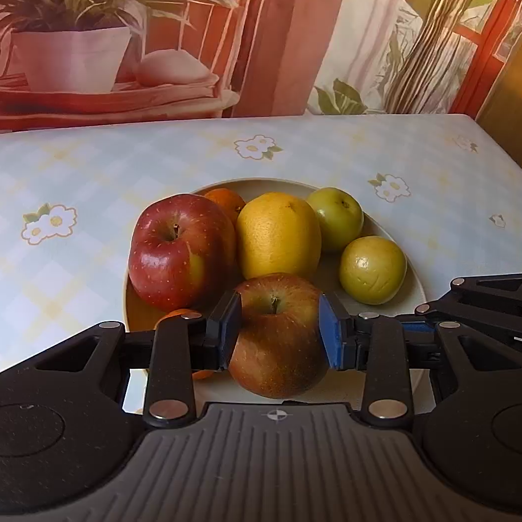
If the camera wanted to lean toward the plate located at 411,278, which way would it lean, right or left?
Right.

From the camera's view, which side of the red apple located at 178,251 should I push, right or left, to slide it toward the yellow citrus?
Left.

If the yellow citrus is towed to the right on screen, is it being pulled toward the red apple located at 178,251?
No.

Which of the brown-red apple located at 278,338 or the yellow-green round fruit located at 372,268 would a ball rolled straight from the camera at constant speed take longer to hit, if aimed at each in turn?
The yellow-green round fruit.

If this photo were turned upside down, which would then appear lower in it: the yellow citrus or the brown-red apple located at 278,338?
The yellow citrus.

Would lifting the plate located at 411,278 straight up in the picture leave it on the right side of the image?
Yes.

